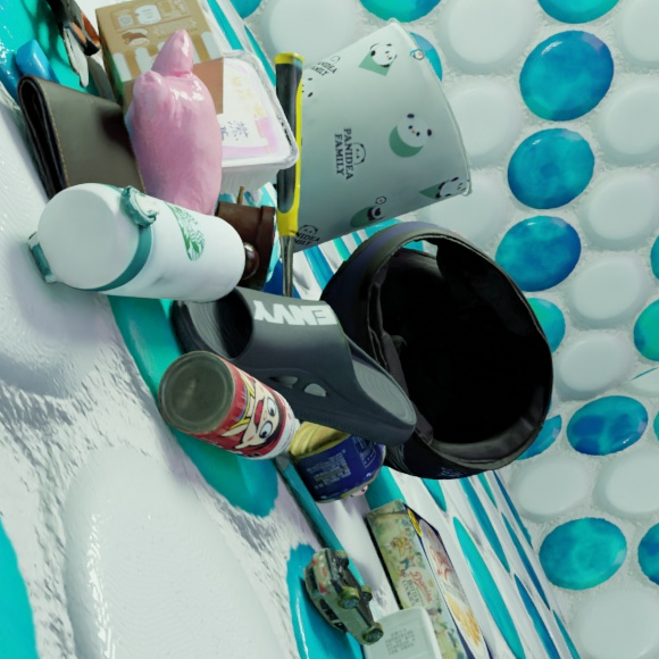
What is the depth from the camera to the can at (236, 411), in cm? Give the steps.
Opposite edges: (162, 376), (291, 440)
Physical size across the view: about 9.8 cm
Apparent size = sqrt((291 - 162)^2 + (440 - 376)^2) = 144 px
Focal length: about 1040 px
Distance = focal length * physical size / apparent size = 1040 * 9.8 / 144 = 70.8 cm
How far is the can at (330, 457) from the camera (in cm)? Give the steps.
Opposite edges: (288, 453), (385, 453)
Physical size across the view: about 8.7 cm
Apparent size = 385 - 288 = 97 px
Distance = focal length * physical size / apparent size = 1040 * 8.7 / 97 = 93.3 cm
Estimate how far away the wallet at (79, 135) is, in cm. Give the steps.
Opposite edges: (20, 80), (141, 187)
Physical size across the view: about 11.2 cm
Apparent size = sqrt((141 - 20)^2 + (187 - 80)^2) = 162 px
Distance = focal length * physical size / apparent size = 1040 * 11.2 / 162 = 71.9 cm
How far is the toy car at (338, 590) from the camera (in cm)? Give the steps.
Opposite edges: (313, 554), (374, 643)
Physical size across the view: about 8.0 cm
Apparent size = sqrt((374 - 313)^2 + (643 - 554)^2) = 108 px
Distance = focal length * physical size / apparent size = 1040 * 8.0 / 108 = 77.0 cm
